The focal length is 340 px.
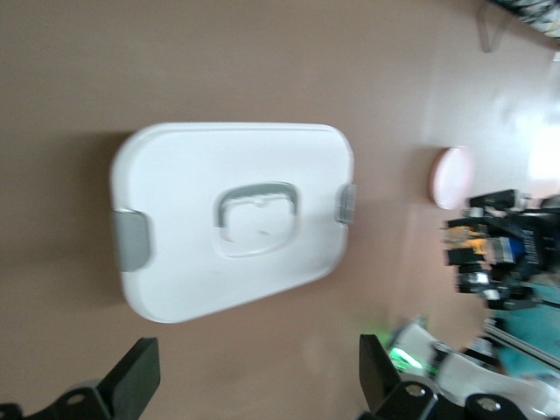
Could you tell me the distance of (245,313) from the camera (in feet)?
2.186

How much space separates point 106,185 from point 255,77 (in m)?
0.286

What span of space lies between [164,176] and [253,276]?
186 millimetres

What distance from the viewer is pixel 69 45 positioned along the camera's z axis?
0.405 m

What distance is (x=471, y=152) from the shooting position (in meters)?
1.020

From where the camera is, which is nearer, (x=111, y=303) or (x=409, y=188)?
(x=111, y=303)

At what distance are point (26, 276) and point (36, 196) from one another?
0.355 ft

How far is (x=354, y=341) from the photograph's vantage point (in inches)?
35.92

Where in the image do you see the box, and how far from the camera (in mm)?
(232, 219), 426 mm

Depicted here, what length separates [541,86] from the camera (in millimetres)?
1193

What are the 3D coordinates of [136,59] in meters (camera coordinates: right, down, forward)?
(-0.195, -0.206, 0.450)

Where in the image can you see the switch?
(468, 248)

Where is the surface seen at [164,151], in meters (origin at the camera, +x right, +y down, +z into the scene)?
(-0.125, -0.065, 0.357)

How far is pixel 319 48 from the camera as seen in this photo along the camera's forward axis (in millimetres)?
610

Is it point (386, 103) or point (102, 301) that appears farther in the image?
point (386, 103)

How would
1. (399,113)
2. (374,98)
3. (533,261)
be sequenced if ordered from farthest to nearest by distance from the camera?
(399,113), (374,98), (533,261)

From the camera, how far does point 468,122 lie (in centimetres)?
97.0

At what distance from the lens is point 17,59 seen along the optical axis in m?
0.382

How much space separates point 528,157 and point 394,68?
894 mm
